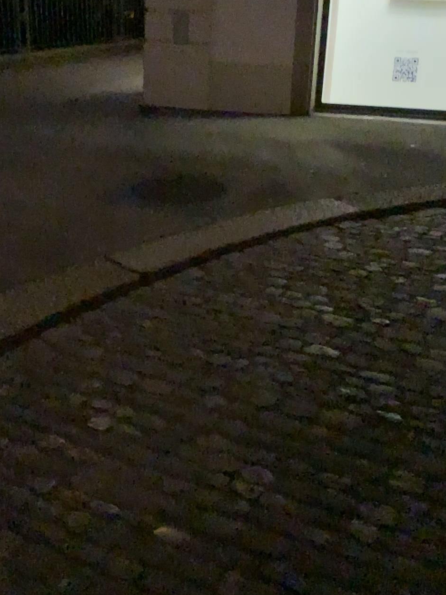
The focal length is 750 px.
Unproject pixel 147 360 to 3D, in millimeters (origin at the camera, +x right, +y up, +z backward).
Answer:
(-277, -228, -2766)

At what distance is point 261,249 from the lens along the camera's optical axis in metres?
3.78

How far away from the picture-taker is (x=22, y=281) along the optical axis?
3313mm

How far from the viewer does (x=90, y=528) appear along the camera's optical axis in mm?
1949

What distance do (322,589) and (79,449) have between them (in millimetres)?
860

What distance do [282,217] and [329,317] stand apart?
1.23 m

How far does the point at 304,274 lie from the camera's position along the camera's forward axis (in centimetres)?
349

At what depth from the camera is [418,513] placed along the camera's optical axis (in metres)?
1.99

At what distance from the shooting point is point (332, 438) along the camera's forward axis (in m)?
2.32

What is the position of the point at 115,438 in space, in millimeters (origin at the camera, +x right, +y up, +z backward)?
(-330, -431, -2320)

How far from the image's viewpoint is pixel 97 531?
6.35 ft

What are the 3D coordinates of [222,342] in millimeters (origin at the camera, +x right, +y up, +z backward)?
(-3, -170, -2894)

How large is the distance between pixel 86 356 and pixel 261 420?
2.47ft

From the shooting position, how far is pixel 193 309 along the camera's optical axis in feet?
10.4

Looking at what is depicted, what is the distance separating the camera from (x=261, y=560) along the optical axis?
72.4 inches
